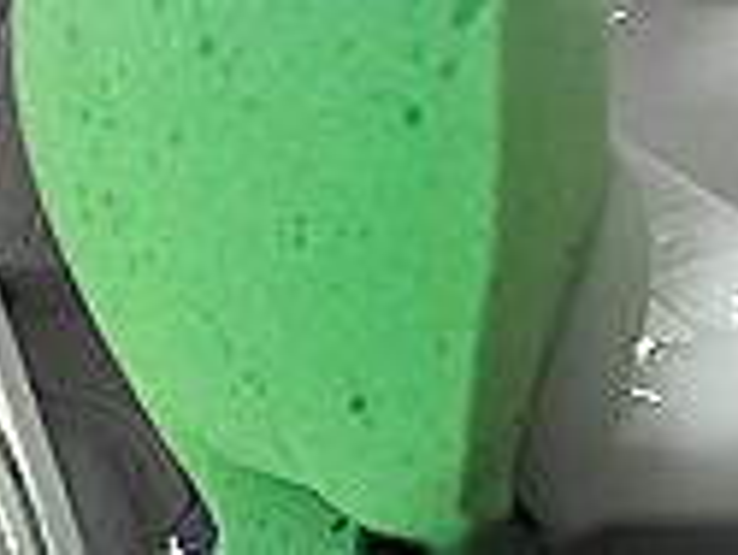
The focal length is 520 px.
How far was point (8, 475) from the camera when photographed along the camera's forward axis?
0.535m

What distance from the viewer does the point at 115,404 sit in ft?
2.564

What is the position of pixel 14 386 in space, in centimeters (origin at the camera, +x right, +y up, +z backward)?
(-41.9, -12.9, -57.5)

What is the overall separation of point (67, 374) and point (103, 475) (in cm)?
21.2

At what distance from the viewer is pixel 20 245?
70.2cm

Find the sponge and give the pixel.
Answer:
(292, 268)

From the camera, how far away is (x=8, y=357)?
592 millimetres

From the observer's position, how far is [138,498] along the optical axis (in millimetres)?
672

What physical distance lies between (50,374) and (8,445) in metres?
0.220

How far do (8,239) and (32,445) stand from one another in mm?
307

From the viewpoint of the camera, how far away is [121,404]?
78.4cm

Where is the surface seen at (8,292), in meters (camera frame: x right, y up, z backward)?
(-0.524, -0.022, -0.709)

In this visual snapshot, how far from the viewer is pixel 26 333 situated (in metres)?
0.770

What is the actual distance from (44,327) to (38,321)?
1.3 centimetres

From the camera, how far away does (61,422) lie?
685 millimetres
